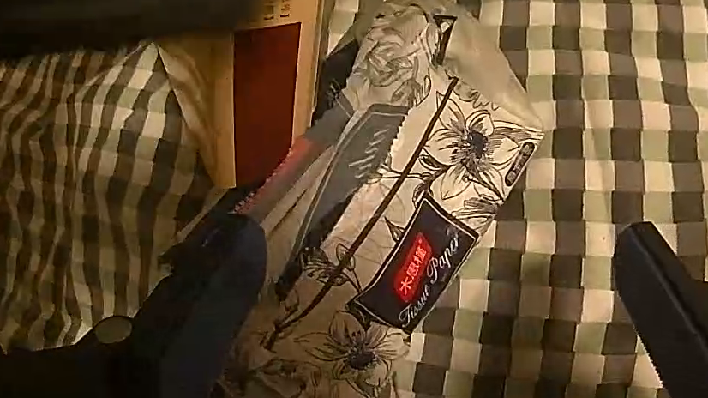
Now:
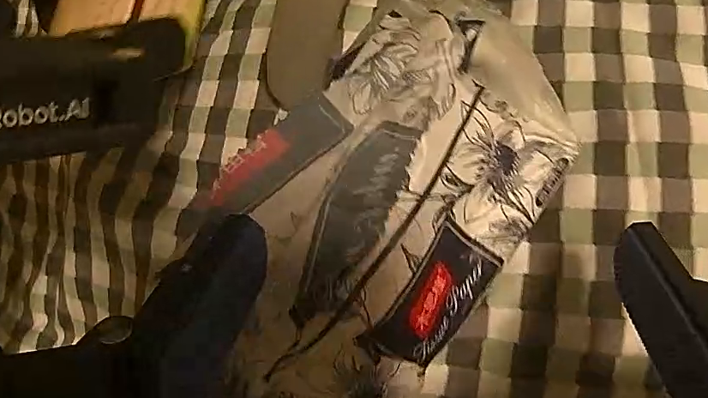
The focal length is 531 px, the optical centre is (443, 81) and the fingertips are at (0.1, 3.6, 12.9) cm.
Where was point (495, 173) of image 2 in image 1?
[467, 156]
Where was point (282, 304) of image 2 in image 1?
[277, 273]
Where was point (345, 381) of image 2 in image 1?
[338, 347]
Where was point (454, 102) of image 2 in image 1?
[430, 92]
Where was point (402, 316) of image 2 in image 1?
[388, 282]
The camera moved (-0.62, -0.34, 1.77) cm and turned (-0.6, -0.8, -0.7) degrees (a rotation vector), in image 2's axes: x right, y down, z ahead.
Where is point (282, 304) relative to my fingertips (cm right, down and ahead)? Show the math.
Match in image 1: (277, 273)
Lens distortion: too large to triangulate
Estimated depth ≈ 11.6 cm
Right of the camera ≈ -3.9 cm
Down from the camera ≈ 5.4 cm
Offset = (right, down, depth) - fingertips = (-3.9, 5.4, 11.6) - (0.1, 3.6, 12.9) = (-4.0, 1.8, -1.3) cm
Is that point where the fingertips would close? maybe
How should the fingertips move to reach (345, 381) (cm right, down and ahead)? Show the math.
Match in image 1: (338, 347)
Lens distortion: too large to triangulate
Estimated depth ≈ 11.3 cm
Right of the camera ≈ -2.4 cm
Down from the camera ≈ 7.3 cm
Offset = (right, down, depth) - fingertips = (-2.4, 7.3, 11.3) - (0.1, 3.6, 12.9) = (-2.5, 3.7, -1.6) cm
Is that point where the fingertips would close? no
